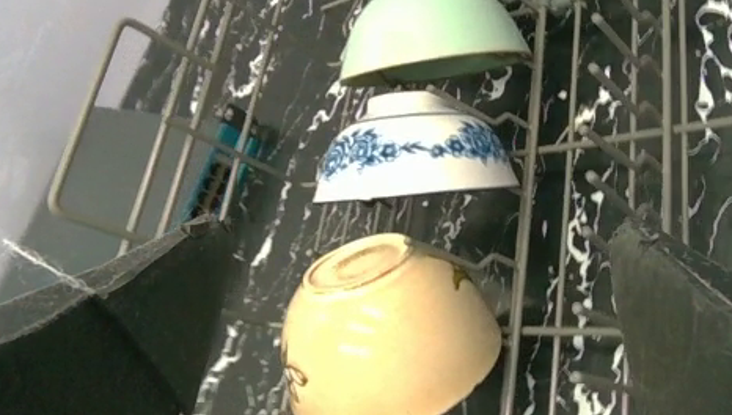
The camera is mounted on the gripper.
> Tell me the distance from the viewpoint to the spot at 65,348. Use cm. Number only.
9.1
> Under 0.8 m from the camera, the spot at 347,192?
yes
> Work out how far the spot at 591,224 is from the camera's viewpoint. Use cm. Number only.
40.5
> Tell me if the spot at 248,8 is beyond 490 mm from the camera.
yes
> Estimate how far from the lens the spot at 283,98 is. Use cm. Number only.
66.6
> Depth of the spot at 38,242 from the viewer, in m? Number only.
0.790
